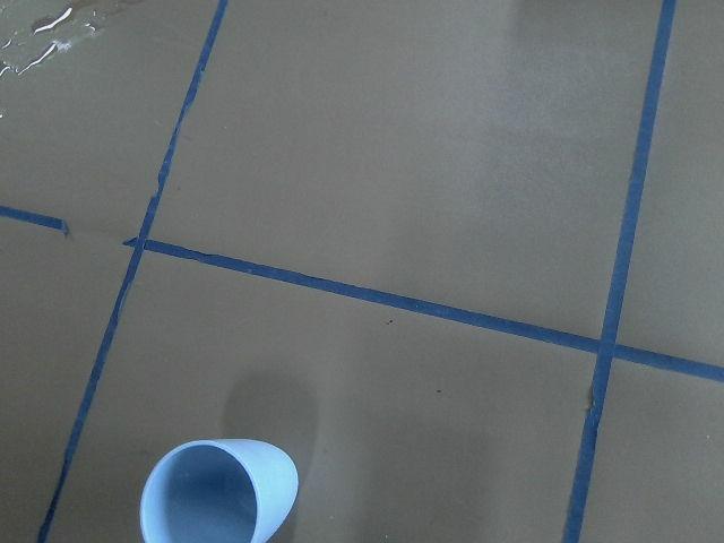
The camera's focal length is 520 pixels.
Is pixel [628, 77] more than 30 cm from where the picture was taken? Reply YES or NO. YES
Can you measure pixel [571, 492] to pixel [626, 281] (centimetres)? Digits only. 15.5
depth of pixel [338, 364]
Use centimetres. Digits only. 41.3
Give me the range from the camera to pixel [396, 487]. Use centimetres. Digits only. 38.5
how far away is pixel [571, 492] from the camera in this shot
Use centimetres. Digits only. 36.1
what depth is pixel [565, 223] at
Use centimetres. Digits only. 40.1
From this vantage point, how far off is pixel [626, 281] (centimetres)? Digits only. 38.3
